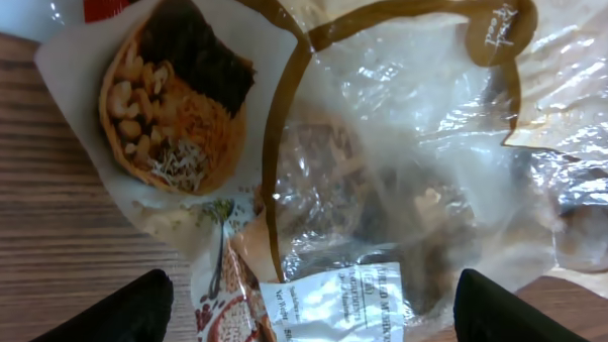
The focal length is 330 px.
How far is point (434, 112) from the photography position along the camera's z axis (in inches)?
4.00

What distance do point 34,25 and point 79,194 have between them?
0.164ft

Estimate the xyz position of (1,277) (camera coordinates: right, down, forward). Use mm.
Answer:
(-105, 37, 114)

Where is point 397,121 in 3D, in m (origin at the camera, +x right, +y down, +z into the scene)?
(0.028, -0.015, 0.099)

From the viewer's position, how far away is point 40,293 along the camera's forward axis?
4.71 inches

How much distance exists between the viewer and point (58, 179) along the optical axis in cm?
10.3

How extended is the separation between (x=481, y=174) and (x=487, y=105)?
23 mm

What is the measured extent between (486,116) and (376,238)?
53 mm

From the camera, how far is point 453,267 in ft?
0.35

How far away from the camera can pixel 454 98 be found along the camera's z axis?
101 millimetres

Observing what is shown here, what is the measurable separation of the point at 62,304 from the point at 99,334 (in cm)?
8.0

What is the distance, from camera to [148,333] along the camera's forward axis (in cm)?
8.4

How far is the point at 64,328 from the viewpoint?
0.205ft

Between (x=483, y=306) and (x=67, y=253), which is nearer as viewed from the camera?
(x=483, y=306)

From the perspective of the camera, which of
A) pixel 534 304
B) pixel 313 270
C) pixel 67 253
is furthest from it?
pixel 534 304

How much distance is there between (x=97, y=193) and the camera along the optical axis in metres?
0.11

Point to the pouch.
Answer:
(389, 172)

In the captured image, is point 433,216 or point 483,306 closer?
point 483,306
